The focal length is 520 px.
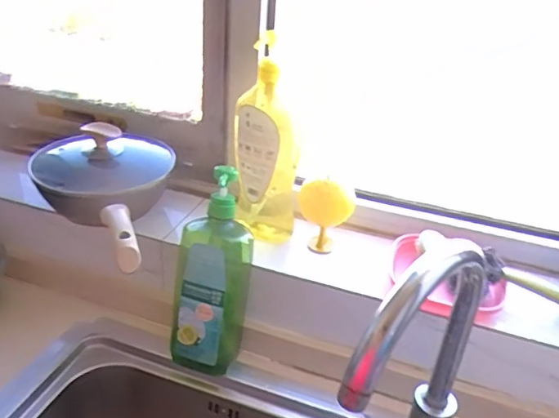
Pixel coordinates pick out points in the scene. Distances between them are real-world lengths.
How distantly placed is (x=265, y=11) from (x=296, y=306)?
41.5 cm

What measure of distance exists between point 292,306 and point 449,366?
10.09 inches

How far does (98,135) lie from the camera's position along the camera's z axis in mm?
756

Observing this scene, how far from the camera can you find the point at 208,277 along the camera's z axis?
0.648 meters

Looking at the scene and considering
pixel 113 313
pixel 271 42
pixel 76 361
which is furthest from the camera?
pixel 113 313

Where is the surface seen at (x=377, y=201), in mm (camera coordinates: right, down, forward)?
(147, -12, 770)

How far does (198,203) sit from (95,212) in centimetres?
16.7

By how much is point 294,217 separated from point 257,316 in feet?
0.514

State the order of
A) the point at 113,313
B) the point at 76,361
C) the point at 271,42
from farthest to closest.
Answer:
the point at 113,313
the point at 76,361
the point at 271,42

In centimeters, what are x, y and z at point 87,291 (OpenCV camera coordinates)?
(-31.1, 13.5, 84.0)

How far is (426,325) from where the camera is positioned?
66.4cm

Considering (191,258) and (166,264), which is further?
(166,264)

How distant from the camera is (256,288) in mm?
718

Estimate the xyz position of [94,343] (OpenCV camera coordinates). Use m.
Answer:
(-0.271, 0.197, 0.756)

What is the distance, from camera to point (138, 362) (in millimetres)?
741

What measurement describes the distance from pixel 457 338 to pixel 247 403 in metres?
0.321

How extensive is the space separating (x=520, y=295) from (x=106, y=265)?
0.606 m

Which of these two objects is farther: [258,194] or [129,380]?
[129,380]

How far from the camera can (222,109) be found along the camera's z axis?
2.798ft

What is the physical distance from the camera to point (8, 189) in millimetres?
1042

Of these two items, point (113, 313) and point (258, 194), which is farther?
point (113, 313)

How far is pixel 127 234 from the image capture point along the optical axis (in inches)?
23.27

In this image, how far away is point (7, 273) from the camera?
34.26 inches
